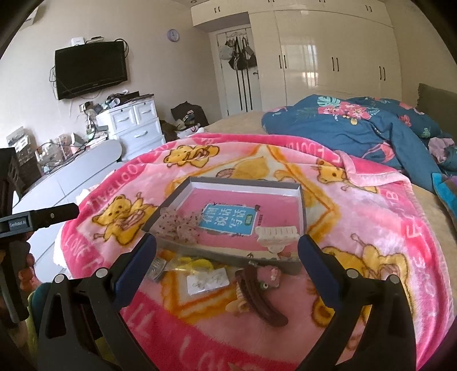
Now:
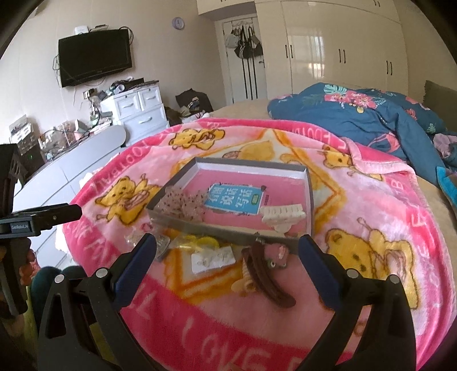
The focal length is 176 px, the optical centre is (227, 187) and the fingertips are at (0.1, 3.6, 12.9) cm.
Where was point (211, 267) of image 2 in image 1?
[206, 288]
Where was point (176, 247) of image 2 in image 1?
[172, 269]
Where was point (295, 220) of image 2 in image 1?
[289, 241]
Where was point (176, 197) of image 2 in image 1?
[171, 218]
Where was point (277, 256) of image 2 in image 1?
[270, 278]
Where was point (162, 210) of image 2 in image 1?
[157, 233]
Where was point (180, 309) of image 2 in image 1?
[177, 328]
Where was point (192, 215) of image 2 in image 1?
[187, 237]
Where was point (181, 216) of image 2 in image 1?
[176, 239]
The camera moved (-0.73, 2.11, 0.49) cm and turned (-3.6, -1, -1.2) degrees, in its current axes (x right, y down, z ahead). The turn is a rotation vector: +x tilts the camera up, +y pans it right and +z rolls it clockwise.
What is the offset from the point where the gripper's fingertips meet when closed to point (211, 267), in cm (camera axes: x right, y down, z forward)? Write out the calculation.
Same point in image 1: (206, 288)
Lens distortion: too large to triangulate
Depth: about 23.3 cm
Right of the camera: about -2.3 cm
Down from the camera: about 11.4 cm
From the fingertips = (right, down, depth) - fingertips = (-2.3, 11.4, 23.3) - (0.1, 3.6, 12.9) = (-2.4, 7.8, 10.4) cm
Between the fingers? no
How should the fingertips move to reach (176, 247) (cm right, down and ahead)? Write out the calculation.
Same point in image 1: (172, 269)
Lens distortion: too large to triangulate
Depth: about 25.9 cm
Right of the camera: about -8.0 cm
Down from the camera: about 9.5 cm
From the fingertips = (right, down, depth) - fingertips = (-8.0, 9.5, 25.9) - (0.1, 3.6, 12.9) = (-8.1, 5.9, 13.0) cm
Between the fingers? no
